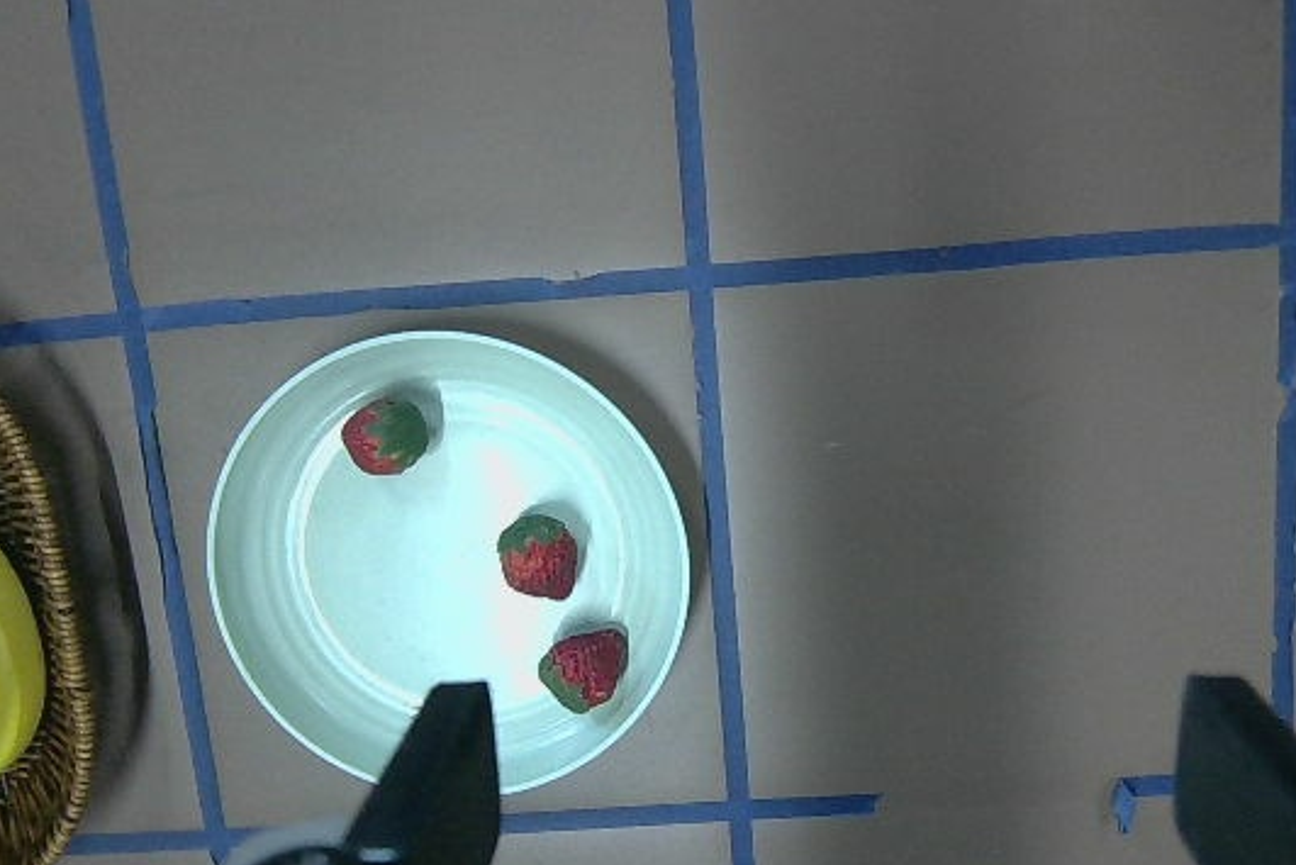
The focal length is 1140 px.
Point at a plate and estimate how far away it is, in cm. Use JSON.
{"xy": [322, 610], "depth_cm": 48.4}
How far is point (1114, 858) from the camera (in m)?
0.507
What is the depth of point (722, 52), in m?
0.443
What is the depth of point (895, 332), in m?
0.463
